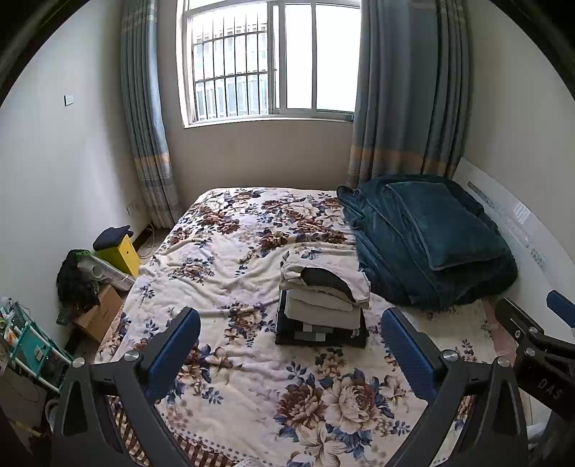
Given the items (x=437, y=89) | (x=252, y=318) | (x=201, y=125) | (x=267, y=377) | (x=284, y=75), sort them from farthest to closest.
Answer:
1. (x=201, y=125)
2. (x=284, y=75)
3. (x=437, y=89)
4. (x=252, y=318)
5. (x=267, y=377)

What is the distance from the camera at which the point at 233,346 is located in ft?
2.069

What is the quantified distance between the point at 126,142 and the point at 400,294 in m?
2.211

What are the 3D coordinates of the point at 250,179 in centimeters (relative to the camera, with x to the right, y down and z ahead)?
(-30.3, -50.1, 167.7)

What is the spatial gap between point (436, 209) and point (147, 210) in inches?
90.21

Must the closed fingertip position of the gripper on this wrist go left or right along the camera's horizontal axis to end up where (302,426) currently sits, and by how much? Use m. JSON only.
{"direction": "right", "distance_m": 0.038}

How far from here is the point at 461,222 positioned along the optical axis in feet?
2.214

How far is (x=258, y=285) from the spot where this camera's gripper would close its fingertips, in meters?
0.722

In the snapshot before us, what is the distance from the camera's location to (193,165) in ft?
5.404

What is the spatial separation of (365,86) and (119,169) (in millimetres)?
1973

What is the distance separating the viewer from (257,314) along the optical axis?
73.2 cm

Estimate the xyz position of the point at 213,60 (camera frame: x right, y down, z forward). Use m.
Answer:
(-0.607, -1.466, 1.238)

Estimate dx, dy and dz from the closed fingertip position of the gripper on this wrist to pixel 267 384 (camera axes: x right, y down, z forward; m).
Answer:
(-0.061, 0.375, 0.407)

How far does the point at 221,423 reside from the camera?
1.401ft

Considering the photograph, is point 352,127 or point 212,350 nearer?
point 212,350

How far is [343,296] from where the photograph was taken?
0.619 metres

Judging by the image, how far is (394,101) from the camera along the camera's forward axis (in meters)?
1.087

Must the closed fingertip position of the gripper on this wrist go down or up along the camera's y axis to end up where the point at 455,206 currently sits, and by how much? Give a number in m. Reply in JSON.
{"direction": "up", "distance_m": 0.202}

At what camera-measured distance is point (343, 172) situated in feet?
5.075

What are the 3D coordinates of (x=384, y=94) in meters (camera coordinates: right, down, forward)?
(0.598, -0.926, 1.045)

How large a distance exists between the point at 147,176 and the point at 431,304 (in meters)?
2.108

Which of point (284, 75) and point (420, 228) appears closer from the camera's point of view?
point (420, 228)

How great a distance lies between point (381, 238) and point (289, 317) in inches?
20.99

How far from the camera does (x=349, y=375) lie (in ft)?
1.849

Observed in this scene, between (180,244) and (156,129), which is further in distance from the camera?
(156,129)

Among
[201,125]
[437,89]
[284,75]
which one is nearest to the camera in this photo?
[437,89]

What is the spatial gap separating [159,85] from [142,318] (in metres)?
1.699
